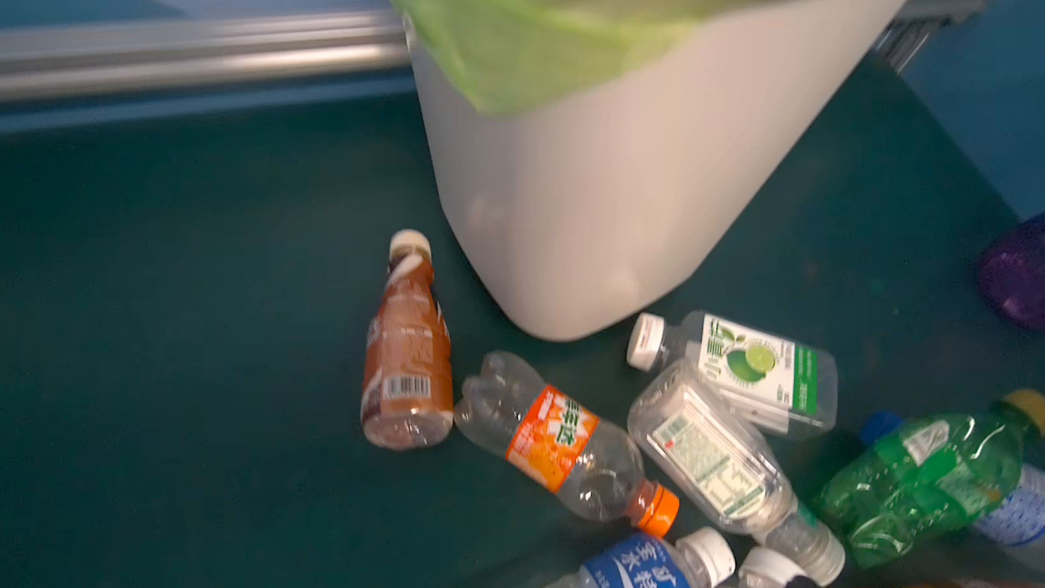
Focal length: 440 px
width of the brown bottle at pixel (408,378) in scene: 0.05 m
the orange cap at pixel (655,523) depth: 0.28 m
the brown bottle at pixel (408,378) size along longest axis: 0.16 m
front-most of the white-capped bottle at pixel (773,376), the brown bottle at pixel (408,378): The brown bottle
